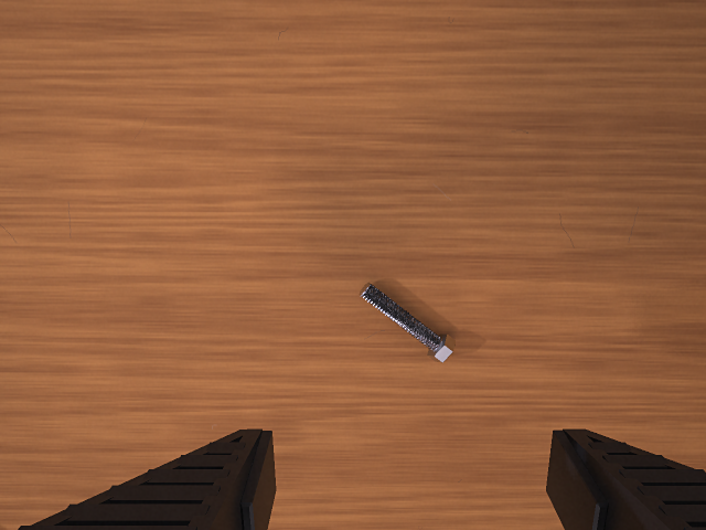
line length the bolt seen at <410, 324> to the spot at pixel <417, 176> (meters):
0.05
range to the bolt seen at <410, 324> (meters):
0.18
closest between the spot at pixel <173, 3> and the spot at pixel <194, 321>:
spot at pixel <173, 3>
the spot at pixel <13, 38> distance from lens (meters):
0.16
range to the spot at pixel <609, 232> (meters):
0.18
